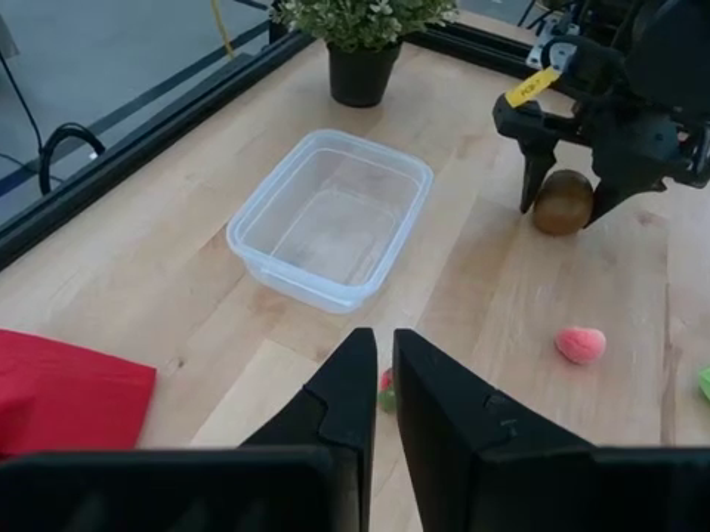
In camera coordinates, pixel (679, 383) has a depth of 368 millimeters.
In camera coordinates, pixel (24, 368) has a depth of 257 millimeters.
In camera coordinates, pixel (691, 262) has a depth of 464 millimeters.
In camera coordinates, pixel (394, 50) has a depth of 517 millimeters.
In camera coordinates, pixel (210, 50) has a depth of 2457 millimeters.
